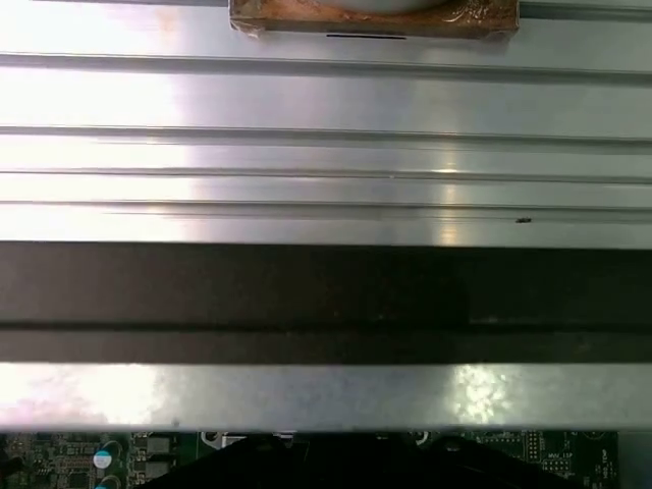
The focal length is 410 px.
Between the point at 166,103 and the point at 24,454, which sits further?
the point at 166,103

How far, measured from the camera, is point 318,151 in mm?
225

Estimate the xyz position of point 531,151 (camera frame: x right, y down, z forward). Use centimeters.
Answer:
(11.9, -5.6, 23.1)

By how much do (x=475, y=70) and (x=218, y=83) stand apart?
14.4 cm

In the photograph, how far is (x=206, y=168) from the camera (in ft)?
0.725

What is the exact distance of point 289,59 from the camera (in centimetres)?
22.1

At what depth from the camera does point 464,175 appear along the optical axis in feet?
0.751

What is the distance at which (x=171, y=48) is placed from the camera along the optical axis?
0.716 feet

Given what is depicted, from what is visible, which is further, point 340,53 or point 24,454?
point 340,53

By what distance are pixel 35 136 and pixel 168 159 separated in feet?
0.236

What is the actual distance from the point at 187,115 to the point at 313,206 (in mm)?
84

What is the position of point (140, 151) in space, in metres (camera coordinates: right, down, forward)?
(-0.100, -0.053, 0.219)

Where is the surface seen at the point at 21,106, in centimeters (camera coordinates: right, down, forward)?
(-16.2, -7.6, 21.4)

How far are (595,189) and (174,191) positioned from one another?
0.239m

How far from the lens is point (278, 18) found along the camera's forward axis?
21.3cm

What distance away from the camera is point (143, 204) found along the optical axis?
0.221 meters

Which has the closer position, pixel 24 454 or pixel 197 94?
pixel 24 454

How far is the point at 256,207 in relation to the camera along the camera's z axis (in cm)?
22.5

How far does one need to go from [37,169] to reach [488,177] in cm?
24.9

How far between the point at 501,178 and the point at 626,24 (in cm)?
11.6

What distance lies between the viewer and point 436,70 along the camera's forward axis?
0.742 ft
